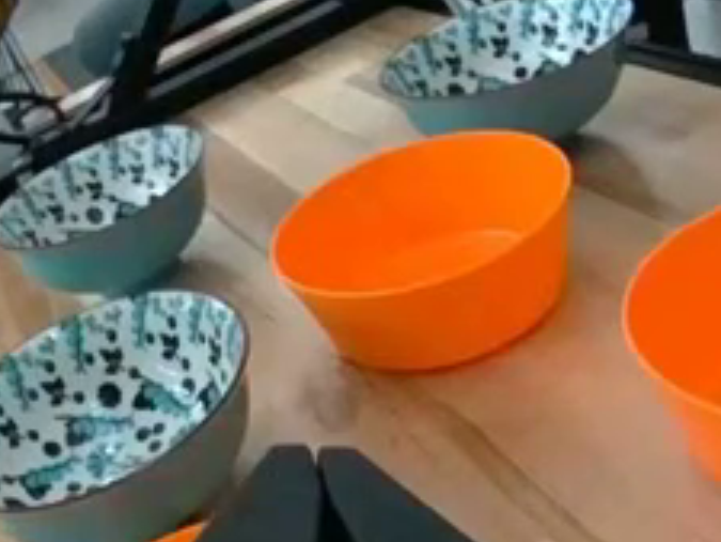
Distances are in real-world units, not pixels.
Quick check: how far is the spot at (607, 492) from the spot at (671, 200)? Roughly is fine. approximately 17 cm
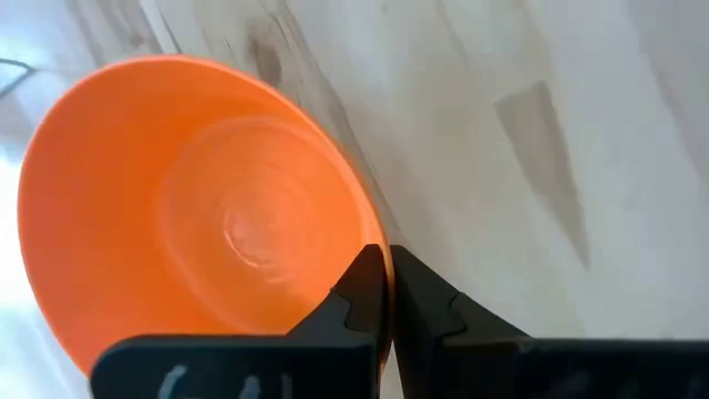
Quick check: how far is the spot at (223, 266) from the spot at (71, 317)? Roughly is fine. approximately 5 cm
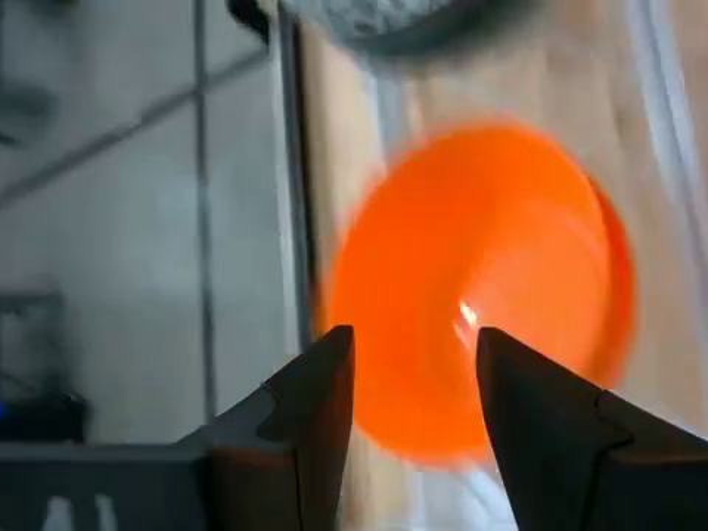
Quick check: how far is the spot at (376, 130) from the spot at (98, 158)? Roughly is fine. approximately 259 cm
